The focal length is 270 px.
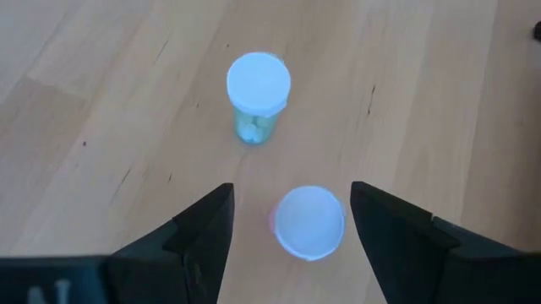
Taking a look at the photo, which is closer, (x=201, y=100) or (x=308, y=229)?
(x=308, y=229)

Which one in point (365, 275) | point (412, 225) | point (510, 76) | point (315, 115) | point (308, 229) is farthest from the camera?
point (510, 76)

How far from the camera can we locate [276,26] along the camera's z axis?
190 mm

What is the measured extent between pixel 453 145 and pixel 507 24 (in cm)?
11.7

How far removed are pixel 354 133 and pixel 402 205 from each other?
10.0cm

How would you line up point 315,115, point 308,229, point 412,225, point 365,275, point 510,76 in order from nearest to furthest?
point 412,225, point 308,229, point 365,275, point 315,115, point 510,76

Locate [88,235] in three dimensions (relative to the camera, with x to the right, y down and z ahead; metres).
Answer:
(-0.098, 0.046, 0.147)

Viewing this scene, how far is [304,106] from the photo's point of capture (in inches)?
6.96

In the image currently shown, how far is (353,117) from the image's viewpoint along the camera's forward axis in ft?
0.583

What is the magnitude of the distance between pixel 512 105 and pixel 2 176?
0.327m

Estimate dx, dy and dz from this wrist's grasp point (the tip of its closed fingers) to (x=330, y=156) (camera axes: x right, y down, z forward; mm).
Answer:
(28, -15, 61)

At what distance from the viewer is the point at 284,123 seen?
0.172 m

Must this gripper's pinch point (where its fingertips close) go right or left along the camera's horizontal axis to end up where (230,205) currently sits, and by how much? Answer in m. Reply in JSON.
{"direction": "left", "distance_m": 0.023}

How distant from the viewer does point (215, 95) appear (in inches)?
6.82

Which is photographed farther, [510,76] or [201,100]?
[510,76]

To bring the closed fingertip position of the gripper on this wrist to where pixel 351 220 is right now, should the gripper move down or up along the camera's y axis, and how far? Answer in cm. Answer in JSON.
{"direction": "down", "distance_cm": 2.3}

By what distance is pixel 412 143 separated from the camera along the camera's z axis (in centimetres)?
17.7

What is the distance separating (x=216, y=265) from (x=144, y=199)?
0.093 metres

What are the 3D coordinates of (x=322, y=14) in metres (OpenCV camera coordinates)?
(0.039, -0.098, 0.196)

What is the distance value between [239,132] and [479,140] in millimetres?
161

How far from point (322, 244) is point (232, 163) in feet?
0.271

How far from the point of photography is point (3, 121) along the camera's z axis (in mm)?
158

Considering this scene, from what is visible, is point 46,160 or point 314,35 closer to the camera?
point 46,160

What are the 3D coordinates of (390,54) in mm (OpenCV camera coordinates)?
(87, -69, 193)

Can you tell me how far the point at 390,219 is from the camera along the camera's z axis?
0.078 meters

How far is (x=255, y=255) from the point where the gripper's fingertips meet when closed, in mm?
61

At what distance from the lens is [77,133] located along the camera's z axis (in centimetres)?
16.0
